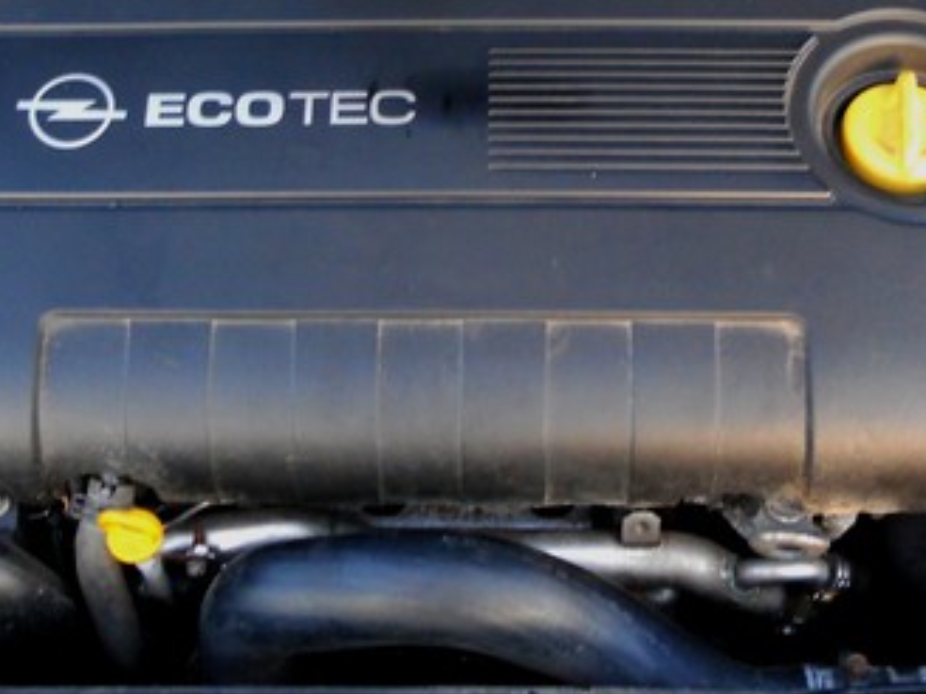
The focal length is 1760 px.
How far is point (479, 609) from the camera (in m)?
0.863
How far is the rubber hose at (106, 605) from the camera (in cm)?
95.1
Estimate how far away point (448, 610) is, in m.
0.863
